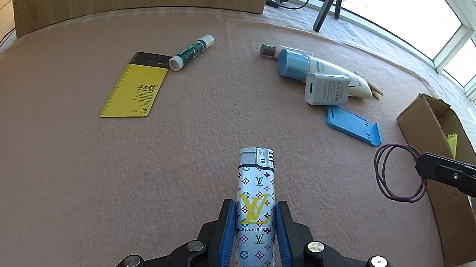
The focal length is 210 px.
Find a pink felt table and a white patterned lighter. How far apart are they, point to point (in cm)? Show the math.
Pink felt table: pixel (151, 173), depth ≈ 14.7 cm
White patterned lighter: pixel (256, 207), depth ≈ 11.7 cm
Gap across the image ≈ 8.1 cm
Depth gap = 14.7 − 11.7 = 3.0 cm
Straight-line distance = √(gap across the image² + depth gap²) = √(8.1² + 3.0²) = 8.6 cm
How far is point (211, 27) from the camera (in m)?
0.269
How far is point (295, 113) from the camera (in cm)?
22.0
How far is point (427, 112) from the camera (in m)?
0.221
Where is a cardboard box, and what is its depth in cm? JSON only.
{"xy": [427, 127], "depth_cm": 22.3}
